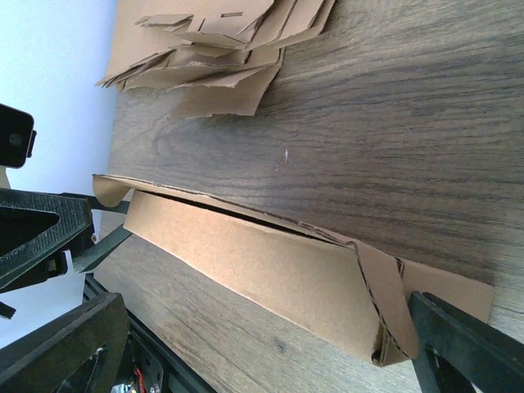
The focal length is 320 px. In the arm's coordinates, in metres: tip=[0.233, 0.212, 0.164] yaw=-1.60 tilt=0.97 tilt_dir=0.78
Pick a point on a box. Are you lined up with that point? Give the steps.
Box: pixel (332, 284)
Where the gripper would land, going straight down: (297, 306)
Error right in the picture ≈ 0.013 m
Error up in the picture ≈ 0.007 m
Picture right, in the arm's axes = (cos(yaw), sin(yaw)) = (cos(-1.60), sin(-1.60)) = (-0.029, -1.000)
Picture up, in the arm's axes = (-sin(yaw), cos(yaw)) = (1.000, -0.029)
Move = error right × picture right + error up × picture up = 0.013 × (-0.029, -1.000) + 0.007 × (1.000, -0.029) = (0.007, -0.013) m
New position = tip + move = (0.233, 0.212) + (0.007, -0.013) = (0.240, 0.199) m
Distance to move = √(0.007² + (-0.013)²) = 0.015 m
Lined up (within 0.02 m)? 0.015 < 0.02, so yes
